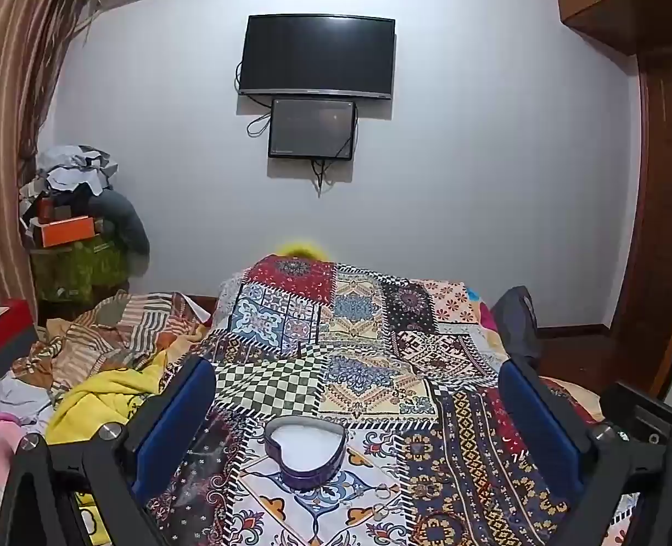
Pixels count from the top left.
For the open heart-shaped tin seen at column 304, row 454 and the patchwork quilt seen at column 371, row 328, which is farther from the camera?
patchwork quilt
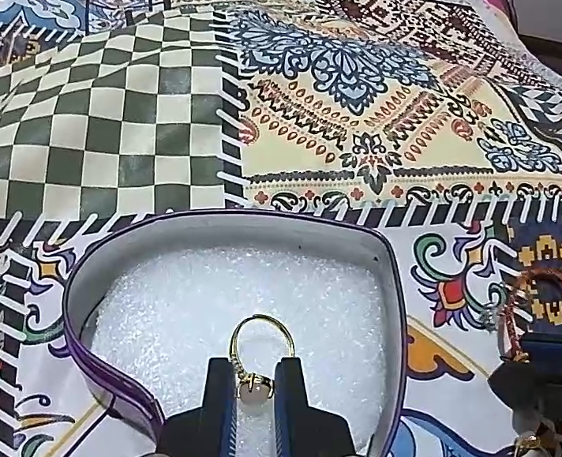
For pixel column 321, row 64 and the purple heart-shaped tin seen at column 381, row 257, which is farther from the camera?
pixel column 321, row 64
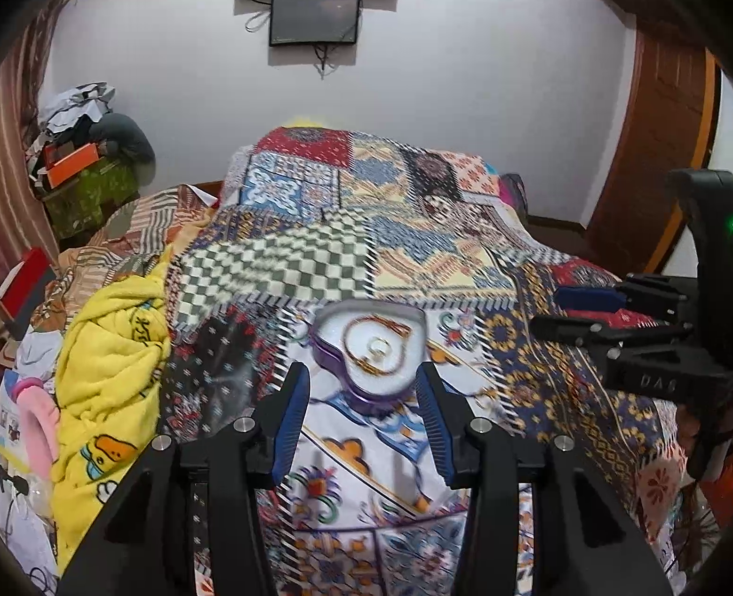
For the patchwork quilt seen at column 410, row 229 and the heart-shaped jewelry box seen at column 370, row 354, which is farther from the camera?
patchwork quilt
